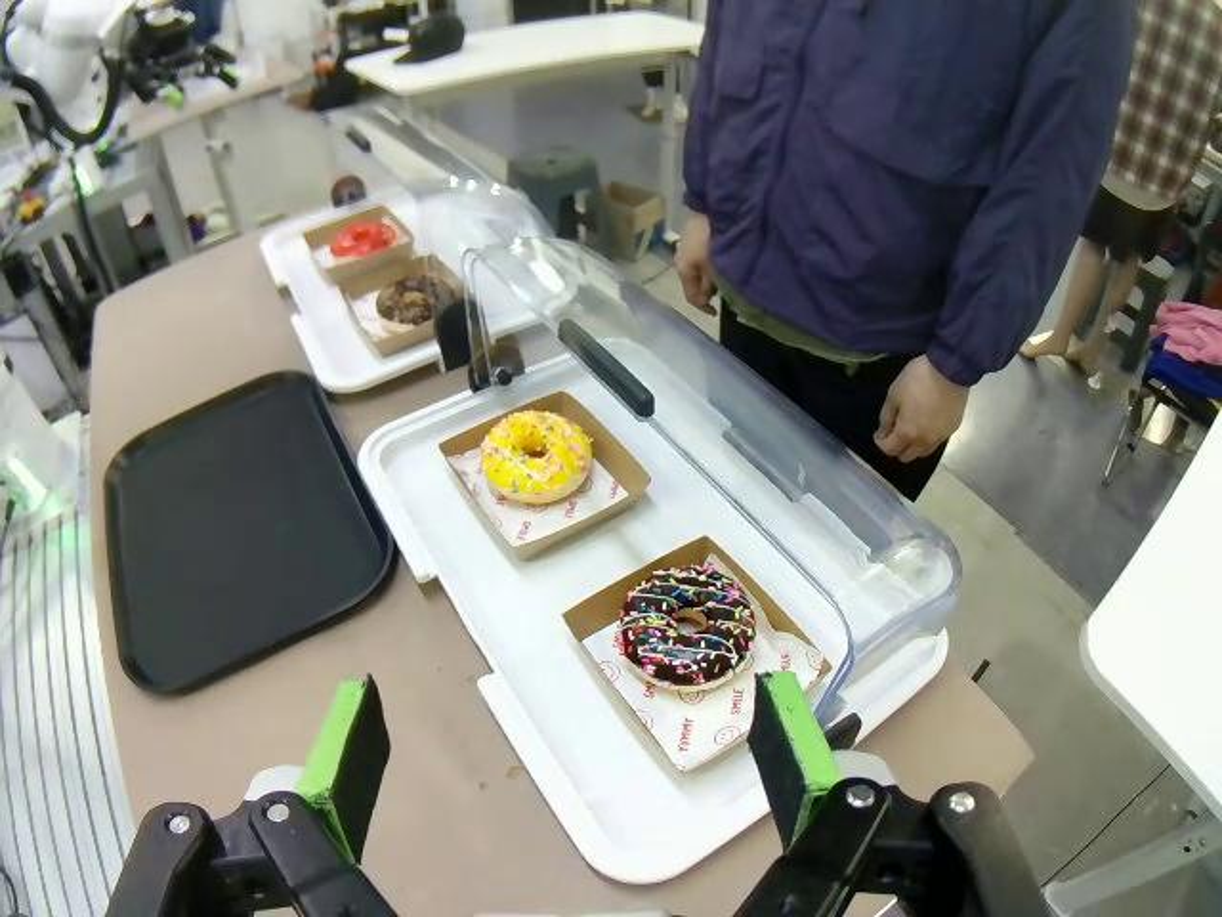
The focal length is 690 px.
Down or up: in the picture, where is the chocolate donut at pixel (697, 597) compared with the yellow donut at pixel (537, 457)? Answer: Down.
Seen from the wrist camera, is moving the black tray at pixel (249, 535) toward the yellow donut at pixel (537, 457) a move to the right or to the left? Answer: Right.
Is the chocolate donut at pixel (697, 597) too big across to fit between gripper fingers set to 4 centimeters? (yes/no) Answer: Yes.
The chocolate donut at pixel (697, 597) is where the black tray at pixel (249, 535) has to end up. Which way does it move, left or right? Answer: Right.
